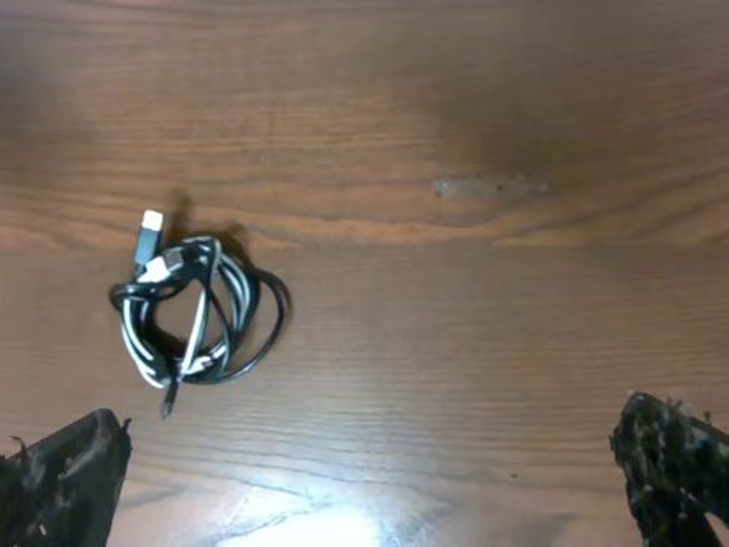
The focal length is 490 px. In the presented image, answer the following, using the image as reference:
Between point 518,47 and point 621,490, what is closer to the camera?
point 621,490

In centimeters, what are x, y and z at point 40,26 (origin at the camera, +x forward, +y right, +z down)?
(42.6, -28.7, -21.9)

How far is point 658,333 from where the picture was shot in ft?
1.101

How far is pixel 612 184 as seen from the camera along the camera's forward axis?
35.4 centimetres

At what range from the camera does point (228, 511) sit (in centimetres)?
34.8

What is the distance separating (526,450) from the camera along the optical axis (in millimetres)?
333

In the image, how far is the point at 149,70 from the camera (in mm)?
408

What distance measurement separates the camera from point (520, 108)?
36.9 centimetres

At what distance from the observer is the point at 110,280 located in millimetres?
384

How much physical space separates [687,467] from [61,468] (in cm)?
9.6

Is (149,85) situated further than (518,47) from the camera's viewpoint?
Yes

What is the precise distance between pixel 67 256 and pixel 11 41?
209 millimetres

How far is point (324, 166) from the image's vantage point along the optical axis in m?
0.379

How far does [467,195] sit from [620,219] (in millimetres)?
108

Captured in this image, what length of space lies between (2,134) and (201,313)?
10.37 inches

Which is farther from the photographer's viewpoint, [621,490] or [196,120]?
[196,120]

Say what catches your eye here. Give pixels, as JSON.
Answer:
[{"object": "coil", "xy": [198, 313]}]

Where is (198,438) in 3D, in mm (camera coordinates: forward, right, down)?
(358, -122, 121)
